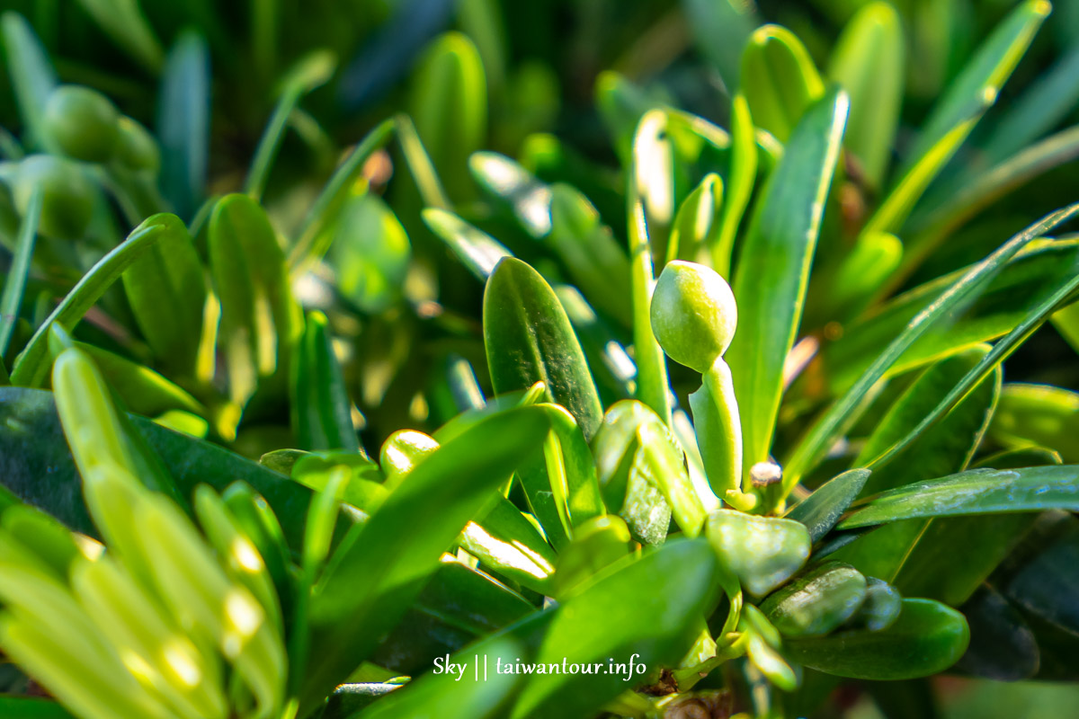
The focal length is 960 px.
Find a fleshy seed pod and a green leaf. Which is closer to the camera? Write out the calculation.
Fleshy seed pod: at (692, 314), depth ≈ 9.1 cm
Green leaf: at (781, 270), depth ≈ 11.4 cm
Compare the depths: 9.1 < 11.4
Answer: fleshy seed pod
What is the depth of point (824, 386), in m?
0.14
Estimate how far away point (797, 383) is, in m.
0.14
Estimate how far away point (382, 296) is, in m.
0.14
